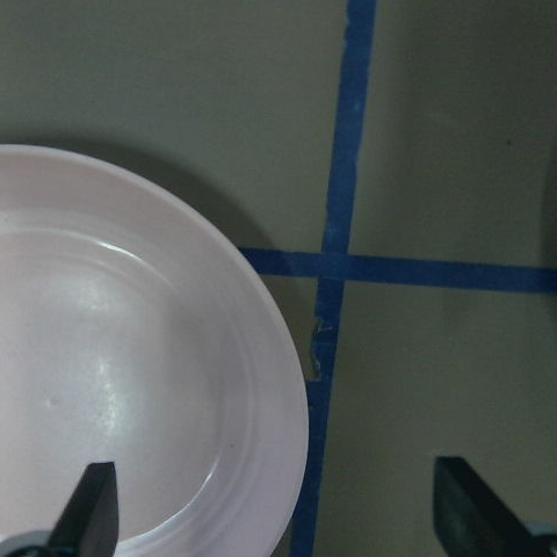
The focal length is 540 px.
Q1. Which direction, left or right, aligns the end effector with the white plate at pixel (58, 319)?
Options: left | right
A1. left

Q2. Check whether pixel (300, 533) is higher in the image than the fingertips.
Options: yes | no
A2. no

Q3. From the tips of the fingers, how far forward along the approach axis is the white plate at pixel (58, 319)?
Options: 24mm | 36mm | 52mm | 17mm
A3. 52mm

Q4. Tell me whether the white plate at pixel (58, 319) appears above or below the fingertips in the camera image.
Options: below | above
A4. above

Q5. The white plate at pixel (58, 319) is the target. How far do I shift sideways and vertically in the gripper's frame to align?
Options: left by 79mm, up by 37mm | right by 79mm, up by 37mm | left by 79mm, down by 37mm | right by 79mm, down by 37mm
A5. left by 79mm, up by 37mm

